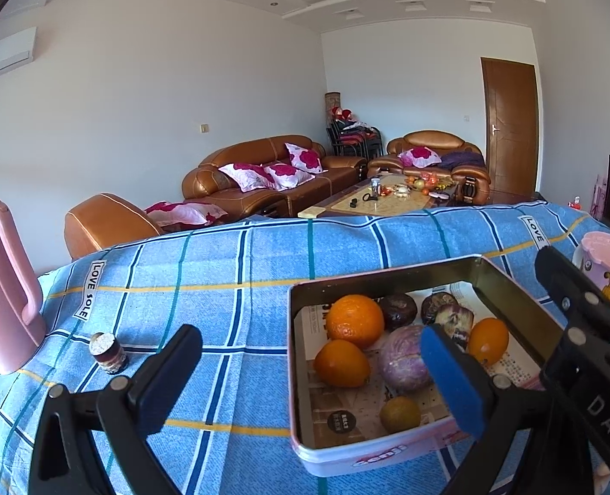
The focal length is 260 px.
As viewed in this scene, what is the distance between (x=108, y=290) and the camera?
0.27m

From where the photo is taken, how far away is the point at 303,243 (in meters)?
0.29

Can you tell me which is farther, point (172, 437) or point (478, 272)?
point (478, 272)

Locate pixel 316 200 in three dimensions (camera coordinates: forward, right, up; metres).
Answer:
(2.406, 0.104, 0.433)

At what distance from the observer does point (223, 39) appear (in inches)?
85.80

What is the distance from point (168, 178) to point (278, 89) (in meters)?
1.95

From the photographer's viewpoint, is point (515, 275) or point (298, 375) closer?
point (298, 375)

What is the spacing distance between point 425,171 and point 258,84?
226.1 centimetres

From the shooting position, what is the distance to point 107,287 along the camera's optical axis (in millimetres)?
273

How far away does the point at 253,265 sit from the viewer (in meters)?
0.28

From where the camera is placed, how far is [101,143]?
1534 millimetres

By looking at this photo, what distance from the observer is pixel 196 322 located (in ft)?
0.81

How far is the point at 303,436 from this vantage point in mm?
136

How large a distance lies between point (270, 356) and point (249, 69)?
3345 millimetres

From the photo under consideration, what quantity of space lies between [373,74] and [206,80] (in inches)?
103.24

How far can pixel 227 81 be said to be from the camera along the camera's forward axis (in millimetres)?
2407

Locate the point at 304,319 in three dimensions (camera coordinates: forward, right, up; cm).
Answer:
(23.1, 0.0, -6.5)

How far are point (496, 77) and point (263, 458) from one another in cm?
448.1

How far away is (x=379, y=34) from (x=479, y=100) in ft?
6.13

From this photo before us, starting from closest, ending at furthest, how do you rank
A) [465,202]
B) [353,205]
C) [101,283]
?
[101,283]
[353,205]
[465,202]

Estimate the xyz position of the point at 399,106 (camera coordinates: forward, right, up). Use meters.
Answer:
(3.436, 1.442, 2.172)

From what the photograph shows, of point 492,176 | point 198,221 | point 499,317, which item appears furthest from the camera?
point 492,176
